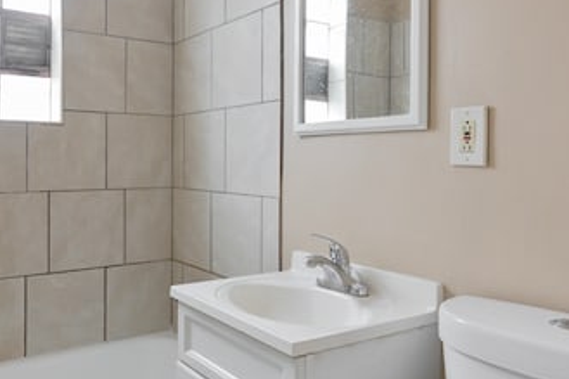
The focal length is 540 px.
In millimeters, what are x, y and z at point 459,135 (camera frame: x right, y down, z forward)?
(378, -117, 1296)

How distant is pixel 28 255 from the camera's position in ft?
6.29

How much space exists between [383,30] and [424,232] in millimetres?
533

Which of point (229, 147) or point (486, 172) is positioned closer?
point (486, 172)

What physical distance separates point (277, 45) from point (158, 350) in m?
1.31

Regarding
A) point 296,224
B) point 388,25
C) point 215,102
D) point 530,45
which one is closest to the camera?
point 530,45

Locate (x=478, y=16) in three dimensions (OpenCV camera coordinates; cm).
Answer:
(41, -37, 129)

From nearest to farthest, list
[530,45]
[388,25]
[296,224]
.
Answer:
[530,45], [388,25], [296,224]

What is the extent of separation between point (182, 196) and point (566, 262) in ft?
4.89

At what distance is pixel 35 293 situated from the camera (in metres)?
1.94

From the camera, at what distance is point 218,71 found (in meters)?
2.06

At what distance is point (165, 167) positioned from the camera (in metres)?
2.30

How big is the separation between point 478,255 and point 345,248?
385 mm

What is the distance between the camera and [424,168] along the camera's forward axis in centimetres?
138

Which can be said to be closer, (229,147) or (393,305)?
(393,305)

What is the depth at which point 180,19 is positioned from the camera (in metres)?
2.27

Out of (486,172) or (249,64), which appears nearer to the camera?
(486,172)

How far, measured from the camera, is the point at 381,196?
1475 mm

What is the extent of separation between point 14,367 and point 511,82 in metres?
1.82

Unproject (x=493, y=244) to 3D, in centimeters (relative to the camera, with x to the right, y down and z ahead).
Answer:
(44, 12, 124)

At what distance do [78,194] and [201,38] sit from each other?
79cm

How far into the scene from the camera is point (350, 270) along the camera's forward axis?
1.45 m

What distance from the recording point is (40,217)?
194 centimetres
